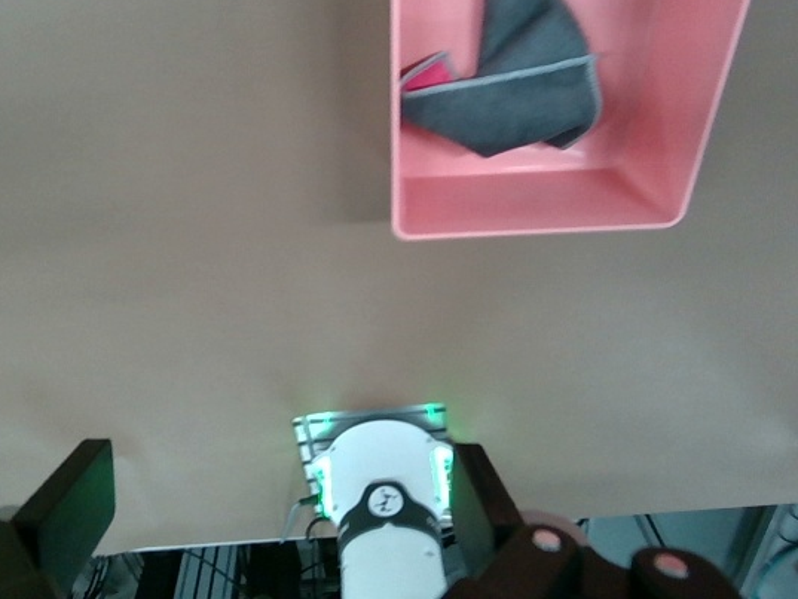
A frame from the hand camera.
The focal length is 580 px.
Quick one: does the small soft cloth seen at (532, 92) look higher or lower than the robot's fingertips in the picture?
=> Higher.
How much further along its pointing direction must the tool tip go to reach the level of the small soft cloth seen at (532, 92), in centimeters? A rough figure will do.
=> 36 centimeters.
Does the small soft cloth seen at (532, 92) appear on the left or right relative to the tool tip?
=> right
